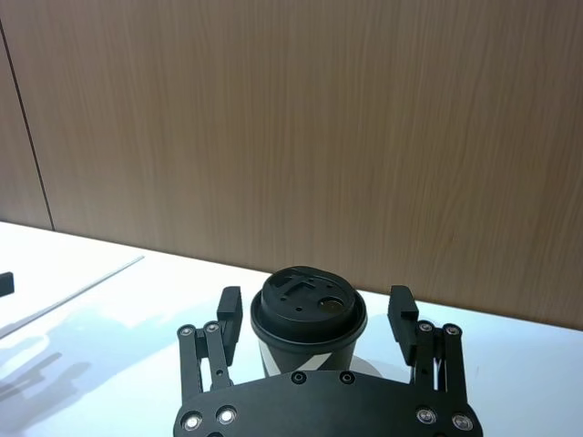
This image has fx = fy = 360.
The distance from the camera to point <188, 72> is 44.5 cm.
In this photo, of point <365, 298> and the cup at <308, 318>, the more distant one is point <365, 298>.
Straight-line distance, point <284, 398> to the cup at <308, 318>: 14.6 cm.
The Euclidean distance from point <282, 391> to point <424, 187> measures 34.5 cm.
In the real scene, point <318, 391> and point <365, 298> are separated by 36.6 cm, point to point.
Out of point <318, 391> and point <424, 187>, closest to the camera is point <318, 391>.
